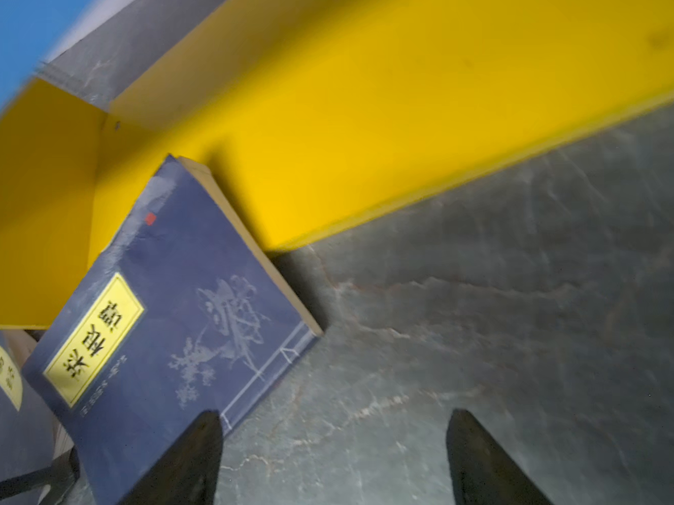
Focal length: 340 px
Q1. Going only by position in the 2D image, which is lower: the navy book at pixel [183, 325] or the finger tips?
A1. the finger tips

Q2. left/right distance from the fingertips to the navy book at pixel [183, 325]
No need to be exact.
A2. 0.08 meters to the left

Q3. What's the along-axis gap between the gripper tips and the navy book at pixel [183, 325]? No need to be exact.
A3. 0.09 meters

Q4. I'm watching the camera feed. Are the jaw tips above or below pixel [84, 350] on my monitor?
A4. below

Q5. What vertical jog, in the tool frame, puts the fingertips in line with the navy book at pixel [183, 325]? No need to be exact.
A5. 0.04 meters down

